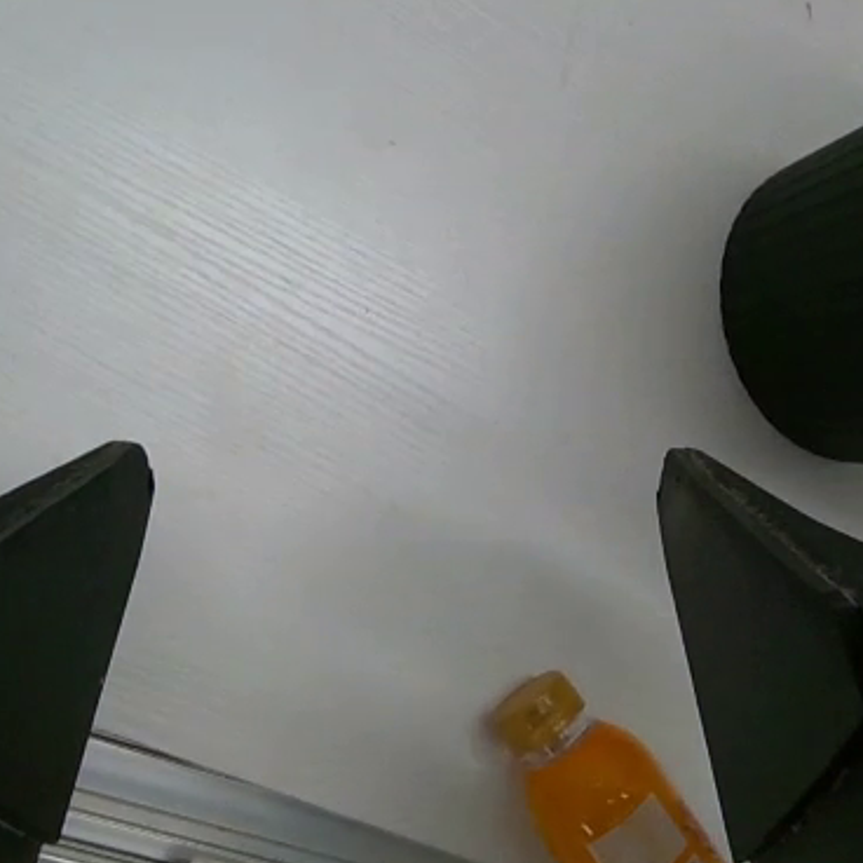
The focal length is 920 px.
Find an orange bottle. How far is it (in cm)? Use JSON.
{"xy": [615, 821], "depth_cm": 38.8}
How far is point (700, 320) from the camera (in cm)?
50.9
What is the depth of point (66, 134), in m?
0.389
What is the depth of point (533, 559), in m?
0.453
